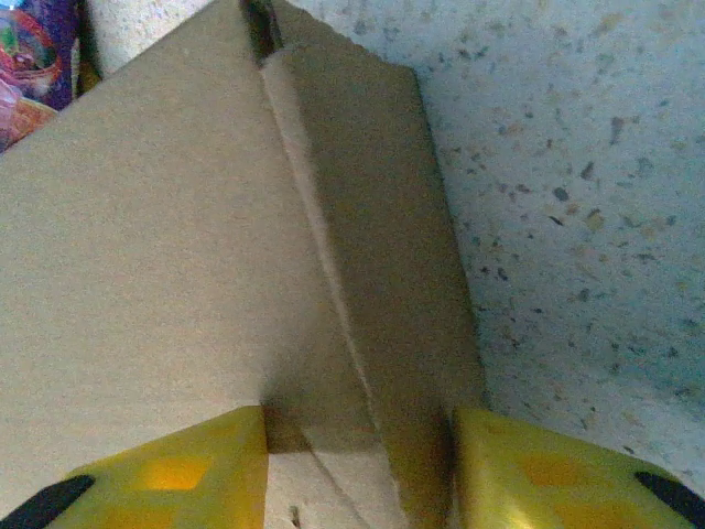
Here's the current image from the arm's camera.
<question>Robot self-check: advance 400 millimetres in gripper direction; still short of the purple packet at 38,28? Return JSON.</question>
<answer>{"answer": false}</answer>
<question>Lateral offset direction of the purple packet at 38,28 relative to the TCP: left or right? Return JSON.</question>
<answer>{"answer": "left"}</answer>
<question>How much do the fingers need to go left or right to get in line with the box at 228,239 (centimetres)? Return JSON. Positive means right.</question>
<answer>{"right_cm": -2.5}</answer>
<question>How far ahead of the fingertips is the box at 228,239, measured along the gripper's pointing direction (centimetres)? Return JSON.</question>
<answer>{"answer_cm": 0.6}</answer>
